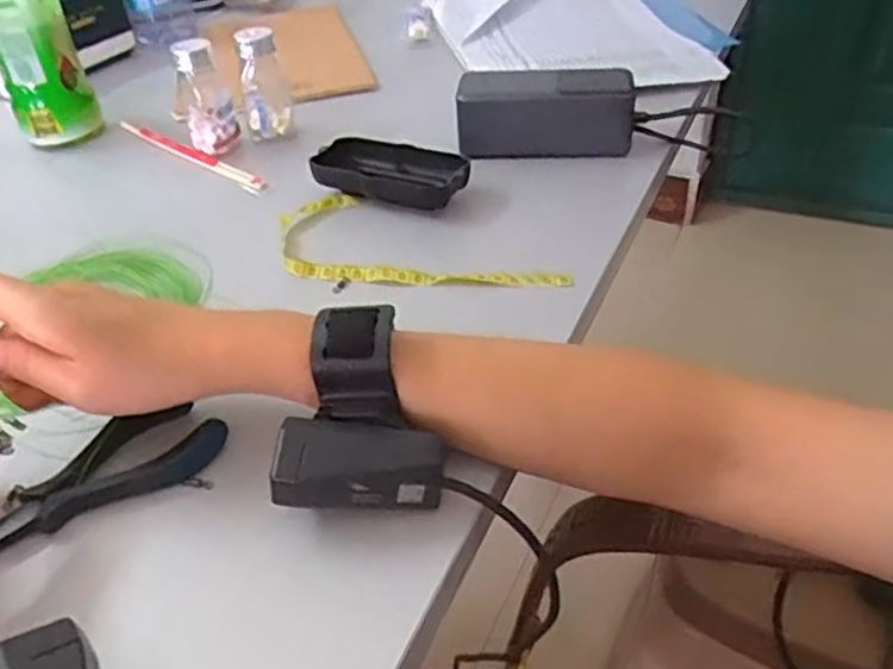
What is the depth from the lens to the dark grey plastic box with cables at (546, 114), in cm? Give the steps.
Edges: (456, 115), (634, 113)
True span parallel to the image plane ~ 13.0 cm
Span in the image = sqrt((634 - 456)**2 + (115 - 113)**2) = 178 px
Focal length ~ 760 px
Distance = focal length * true span / span in the image = 760 * 13.0 / 178 = 55.5 cm
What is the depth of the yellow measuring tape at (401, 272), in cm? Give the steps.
Edges: (282, 263), (573, 278)
True span parallel to the image plane ~ 18.8 cm
Span in the image = sqrt((573 - 282)**2 + (278 - 263)**2) = 291 px
Distance = focal length * true span / span in the image = 760 * 18.8 / 291 = 49.1 cm
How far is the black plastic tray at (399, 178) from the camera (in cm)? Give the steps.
Edges: (311, 156), (464, 187)
True span parallel to the image plane ~ 10.9 cm
Span in the image = sqrt((464 - 311)**2 + (187 - 156)**2) = 156 px
Distance = focal length * true span / span in the image = 760 * 10.9 / 156 = 53.1 cm
